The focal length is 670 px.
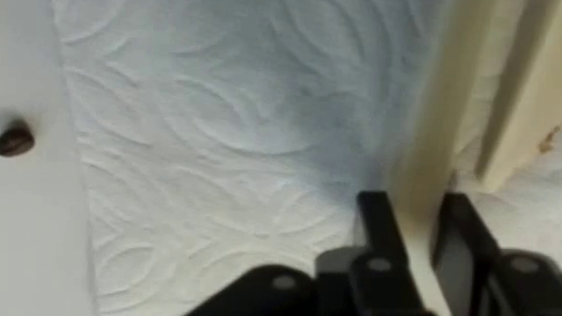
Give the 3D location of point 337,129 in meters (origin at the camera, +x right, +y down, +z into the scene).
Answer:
(0.014, -0.007, 0.159)

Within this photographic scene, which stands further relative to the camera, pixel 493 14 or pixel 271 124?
pixel 271 124

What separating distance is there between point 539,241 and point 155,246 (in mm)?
104

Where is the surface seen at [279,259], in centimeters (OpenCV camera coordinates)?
(0.0, 2.8, 18.6)

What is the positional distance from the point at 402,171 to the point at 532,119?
0.107 feet

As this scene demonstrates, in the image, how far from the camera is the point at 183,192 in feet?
0.572

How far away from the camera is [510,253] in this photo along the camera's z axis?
0.133 meters

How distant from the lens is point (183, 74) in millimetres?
155

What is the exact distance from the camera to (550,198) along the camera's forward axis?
0.542ft

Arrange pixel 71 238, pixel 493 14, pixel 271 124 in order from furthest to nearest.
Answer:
pixel 71 238 > pixel 271 124 > pixel 493 14

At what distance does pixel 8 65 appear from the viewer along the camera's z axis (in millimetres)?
157

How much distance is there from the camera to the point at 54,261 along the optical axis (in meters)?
0.194

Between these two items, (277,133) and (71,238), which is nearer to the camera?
(277,133)

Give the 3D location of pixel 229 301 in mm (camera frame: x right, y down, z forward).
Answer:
(-9, 25, 114)

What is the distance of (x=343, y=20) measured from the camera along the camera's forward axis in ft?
0.471

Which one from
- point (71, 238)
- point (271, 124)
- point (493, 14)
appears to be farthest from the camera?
point (71, 238)

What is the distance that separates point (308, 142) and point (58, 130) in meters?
0.062

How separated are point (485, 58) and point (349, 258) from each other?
0.173ft

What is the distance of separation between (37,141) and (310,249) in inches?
3.02

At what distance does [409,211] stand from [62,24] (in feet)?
0.312

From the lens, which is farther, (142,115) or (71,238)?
(71,238)

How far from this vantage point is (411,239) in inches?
6.92

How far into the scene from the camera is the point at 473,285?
136mm
